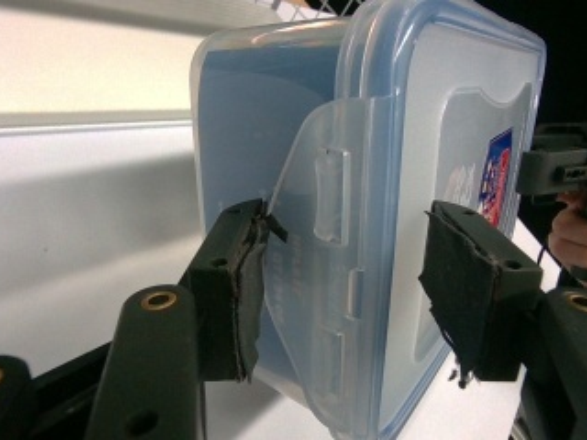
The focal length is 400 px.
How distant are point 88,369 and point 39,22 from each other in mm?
245

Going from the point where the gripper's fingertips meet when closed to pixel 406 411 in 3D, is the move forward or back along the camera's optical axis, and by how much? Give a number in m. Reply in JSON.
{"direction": "forward", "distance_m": 0.034}

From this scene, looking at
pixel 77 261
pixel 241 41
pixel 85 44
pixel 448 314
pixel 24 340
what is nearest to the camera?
pixel 448 314

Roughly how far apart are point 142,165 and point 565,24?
3.793 feet

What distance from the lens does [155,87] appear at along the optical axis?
261 millimetres

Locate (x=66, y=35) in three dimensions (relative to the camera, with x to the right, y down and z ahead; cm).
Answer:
(-13.5, -11.0, 24.2)

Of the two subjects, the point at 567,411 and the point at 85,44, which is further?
the point at 85,44

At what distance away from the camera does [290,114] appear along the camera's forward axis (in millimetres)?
105

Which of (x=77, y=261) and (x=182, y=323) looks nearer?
(x=182, y=323)

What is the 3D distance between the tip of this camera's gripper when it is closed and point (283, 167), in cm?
2.4

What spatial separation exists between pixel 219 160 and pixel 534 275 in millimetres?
101

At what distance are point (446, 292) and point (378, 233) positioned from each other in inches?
0.83

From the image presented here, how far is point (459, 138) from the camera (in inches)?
6.16

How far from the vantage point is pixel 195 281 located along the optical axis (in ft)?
0.252

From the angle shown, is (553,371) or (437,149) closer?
(553,371)

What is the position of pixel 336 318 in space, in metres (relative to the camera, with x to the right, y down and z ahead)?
(0.011, 0.025, 0.103)

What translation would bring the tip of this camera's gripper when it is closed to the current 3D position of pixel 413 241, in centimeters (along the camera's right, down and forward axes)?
(2.1, 0.4, 0.4)

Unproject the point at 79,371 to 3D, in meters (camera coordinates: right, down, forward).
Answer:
(-0.035, 0.025, 0.067)

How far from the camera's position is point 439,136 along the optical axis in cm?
12.8

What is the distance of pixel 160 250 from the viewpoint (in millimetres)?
206

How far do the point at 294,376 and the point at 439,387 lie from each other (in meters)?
0.167

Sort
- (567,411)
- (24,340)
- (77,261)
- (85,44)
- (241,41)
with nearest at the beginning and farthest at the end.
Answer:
(567,411)
(241,41)
(24,340)
(77,261)
(85,44)

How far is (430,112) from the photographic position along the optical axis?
113 mm

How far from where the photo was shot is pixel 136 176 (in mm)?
225

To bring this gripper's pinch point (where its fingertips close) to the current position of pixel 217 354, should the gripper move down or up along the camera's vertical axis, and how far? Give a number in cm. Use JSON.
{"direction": "down", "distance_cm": 2.5}

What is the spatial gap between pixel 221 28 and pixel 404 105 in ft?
1.031

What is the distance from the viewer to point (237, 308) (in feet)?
0.256
